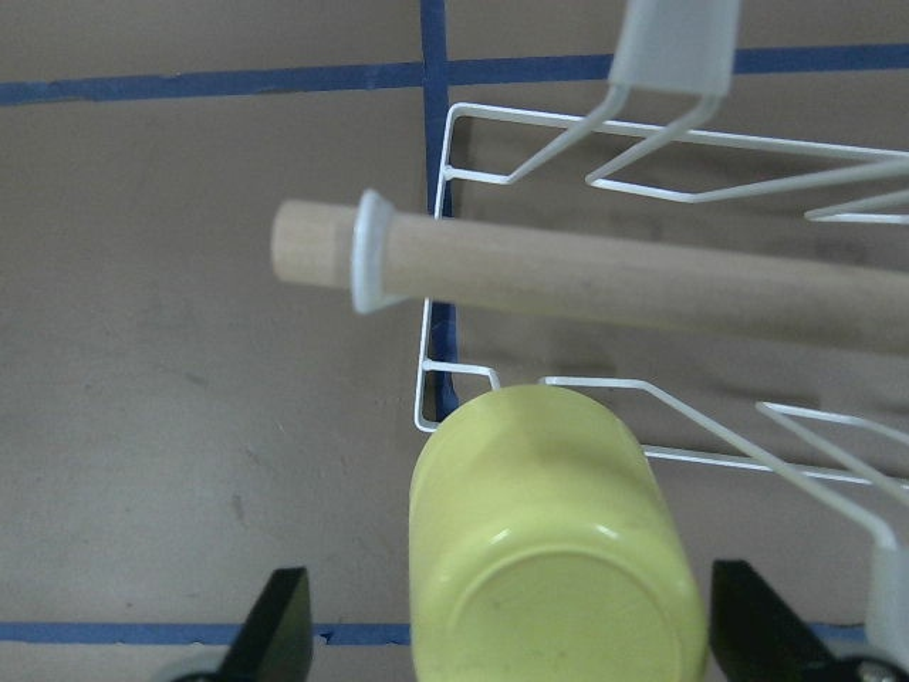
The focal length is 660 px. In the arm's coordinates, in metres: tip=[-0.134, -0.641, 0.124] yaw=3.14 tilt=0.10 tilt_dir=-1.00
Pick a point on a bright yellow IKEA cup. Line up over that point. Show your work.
Bright yellow IKEA cup: at (550, 574)
Spot straight below the gripper: (507, 583)
Gap right in the image ~ 0.007 m
Gap up in the image ~ 0.016 m
Image right, in the arm's axes = (cos(yaw), sin(yaw)) = (cos(3.14), sin(3.14)) = (-1.000, 0.002)
Image up, in the arm's axes = (-sin(yaw), cos(yaw)) = (-0.002, -1.000)
Move = gap right * image right + gap up * image up = 0.007 * (-1.000, 0.002) + 0.016 * (-0.002, -1.000) = (-0.007, -0.016) m
New position = tip + move = (-0.134, -0.641) + (-0.007, -0.016) = (-0.141, -0.657) m
Distance to move = sqrt((-0.007)**2 + (-0.016)**2) = 0.017 m
Lined up already (within 0.02 m)? 0.017 < 0.02, so yes
